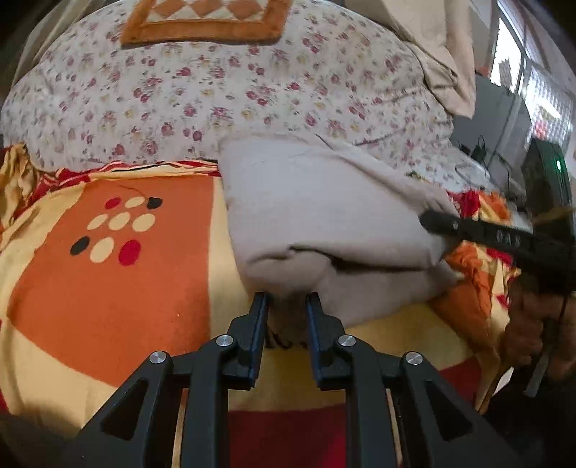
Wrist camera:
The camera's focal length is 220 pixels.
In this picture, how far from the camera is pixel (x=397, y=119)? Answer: about 51.1 centimetres
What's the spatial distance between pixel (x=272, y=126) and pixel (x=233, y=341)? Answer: about 44.0 centimetres
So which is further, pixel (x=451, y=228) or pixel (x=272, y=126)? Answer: pixel (x=272, y=126)
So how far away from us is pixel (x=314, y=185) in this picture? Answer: about 17.2 centimetres
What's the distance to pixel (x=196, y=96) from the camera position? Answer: about 35.7 centimetres
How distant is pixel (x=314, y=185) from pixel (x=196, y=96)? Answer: about 38.0 centimetres
